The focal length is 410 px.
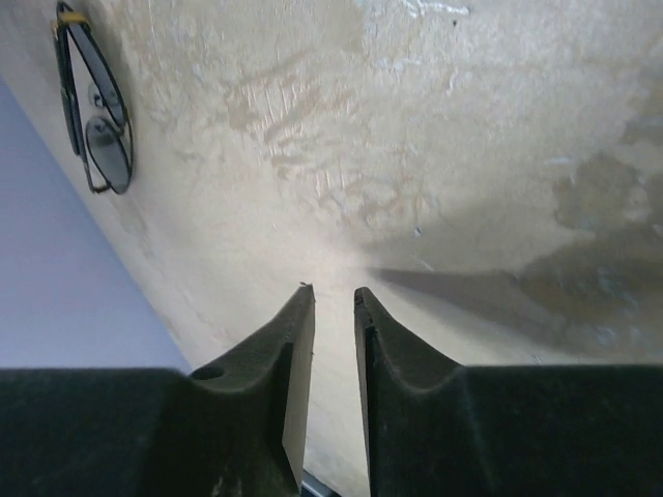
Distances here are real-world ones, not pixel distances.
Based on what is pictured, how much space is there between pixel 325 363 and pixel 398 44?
7.05 inches

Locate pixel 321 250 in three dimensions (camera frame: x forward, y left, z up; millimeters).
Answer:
(173, 7, 2)

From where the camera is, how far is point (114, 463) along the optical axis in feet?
0.099

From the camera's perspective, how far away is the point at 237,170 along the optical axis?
0.186 metres

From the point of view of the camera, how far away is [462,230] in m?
0.117

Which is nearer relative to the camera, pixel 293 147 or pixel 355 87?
pixel 355 87

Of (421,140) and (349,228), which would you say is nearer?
(421,140)

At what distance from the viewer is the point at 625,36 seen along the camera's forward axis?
0.070 metres

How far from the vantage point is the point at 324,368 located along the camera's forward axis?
0.240m

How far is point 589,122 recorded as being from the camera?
81 mm

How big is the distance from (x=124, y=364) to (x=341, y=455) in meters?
0.346

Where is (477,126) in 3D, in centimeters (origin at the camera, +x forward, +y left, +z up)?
(9.8, -3.3, 3.1)

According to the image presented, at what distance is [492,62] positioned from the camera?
8.7cm

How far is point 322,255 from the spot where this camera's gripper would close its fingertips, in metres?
0.030

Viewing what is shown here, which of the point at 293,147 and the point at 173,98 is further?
the point at 173,98

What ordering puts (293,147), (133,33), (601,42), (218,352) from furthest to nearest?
1. (218,352)
2. (133,33)
3. (293,147)
4. (601,42)

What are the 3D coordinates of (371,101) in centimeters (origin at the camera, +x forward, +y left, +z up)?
(11.5, -0.9, 4.3)

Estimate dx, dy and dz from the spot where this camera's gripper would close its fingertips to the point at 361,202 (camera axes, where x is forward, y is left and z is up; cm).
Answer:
(-0.9, -0.9, 3.4)

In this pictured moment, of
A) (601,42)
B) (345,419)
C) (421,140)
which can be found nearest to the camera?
(601,42)

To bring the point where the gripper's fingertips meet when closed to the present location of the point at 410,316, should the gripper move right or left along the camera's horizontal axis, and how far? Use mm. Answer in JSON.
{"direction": "right", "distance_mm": 29}

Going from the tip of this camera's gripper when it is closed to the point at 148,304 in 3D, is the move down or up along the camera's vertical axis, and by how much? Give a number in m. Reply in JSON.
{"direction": "down", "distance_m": 0.051}

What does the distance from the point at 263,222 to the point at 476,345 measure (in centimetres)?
11.0

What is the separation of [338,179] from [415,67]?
51mm

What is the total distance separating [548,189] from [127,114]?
0.767ft

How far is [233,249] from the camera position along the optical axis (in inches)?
9.29

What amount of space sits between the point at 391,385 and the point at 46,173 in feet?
1.692

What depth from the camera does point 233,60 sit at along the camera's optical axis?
146 millimetres
